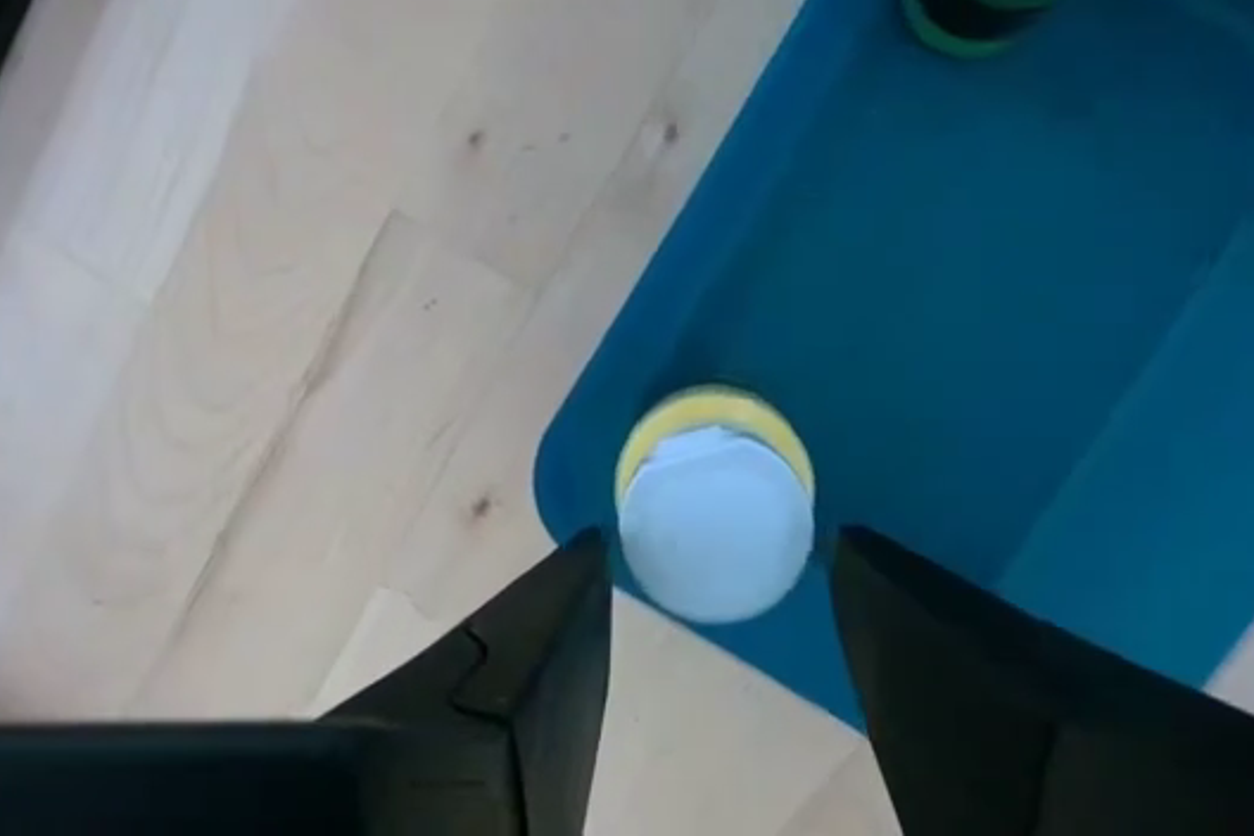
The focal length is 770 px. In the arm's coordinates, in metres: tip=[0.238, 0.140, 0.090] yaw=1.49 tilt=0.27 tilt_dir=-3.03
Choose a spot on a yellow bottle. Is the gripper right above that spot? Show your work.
Yellow bottle: pixel (713, 514)
Going straight down, the gripper lands at: (716, 550)
Error right in the image ≈ -0.001 m
Error up in the image ≈ 0.008 m
Image right, in the arm's axes = (cos(yaw), sin(yaw)) = (cos(1.49), sin(1.49)) = (0.081, 0.997)
Image up, in the arm's axes = (-sin(yaw), cos(yaw)) = (-0.997, 0.081)
Move = error right × image right + error up × image up = -0.001 × (0.081, 0.997) + 0.008 × (-0.997, 0.081) = (-0.008, 0.000) m
Goal = tip + move = (0.238, 0.140) + (-0.008, 0.000) = (0.230, 0.140) m
Distance to move = √((-0.008)² + 0.000²) = 0.008 m
Lined up (within 0.02 m)? 0.008 < 0.02, so yes
